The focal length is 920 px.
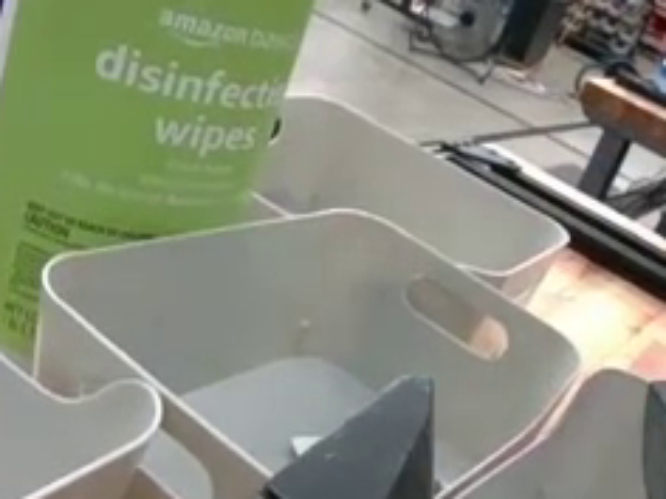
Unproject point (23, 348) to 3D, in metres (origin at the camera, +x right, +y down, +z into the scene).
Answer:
(-0.116, 0.038, 0.368)

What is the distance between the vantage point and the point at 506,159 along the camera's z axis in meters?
0.887

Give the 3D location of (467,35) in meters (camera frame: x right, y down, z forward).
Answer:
(0.749, -1.176, 5.006)

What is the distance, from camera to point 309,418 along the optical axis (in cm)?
41.7

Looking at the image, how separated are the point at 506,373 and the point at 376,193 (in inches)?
8.44

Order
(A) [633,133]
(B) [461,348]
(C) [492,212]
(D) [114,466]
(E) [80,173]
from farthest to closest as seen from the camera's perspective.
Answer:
(A) [633,133], (C) [492,212], (B) [461,348], (E) [80,173], (D) [114,466]

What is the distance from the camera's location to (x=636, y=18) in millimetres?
4760

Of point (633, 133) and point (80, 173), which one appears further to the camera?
point (633, 133)

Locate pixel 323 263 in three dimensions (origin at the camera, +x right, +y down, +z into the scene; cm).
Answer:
(-0.3, 0.7, 44.0)

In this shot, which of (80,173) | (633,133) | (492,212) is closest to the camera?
(80,173)

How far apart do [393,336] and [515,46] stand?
4.792 metres

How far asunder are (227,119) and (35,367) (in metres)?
0.110

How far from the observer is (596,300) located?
69.0 cm

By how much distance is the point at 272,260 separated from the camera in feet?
1.336

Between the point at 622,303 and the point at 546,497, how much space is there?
1.119ft

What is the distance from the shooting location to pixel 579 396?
378 mm

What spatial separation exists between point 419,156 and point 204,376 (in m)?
0.229

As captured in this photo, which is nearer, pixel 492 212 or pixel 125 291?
pixel 125 291

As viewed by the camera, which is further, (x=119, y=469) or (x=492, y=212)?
(x=492, y=212)

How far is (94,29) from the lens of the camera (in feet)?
1.040

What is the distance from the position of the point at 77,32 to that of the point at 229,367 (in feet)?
0.541

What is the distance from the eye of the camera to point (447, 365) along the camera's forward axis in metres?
0.427

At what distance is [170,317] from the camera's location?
14.56 inches
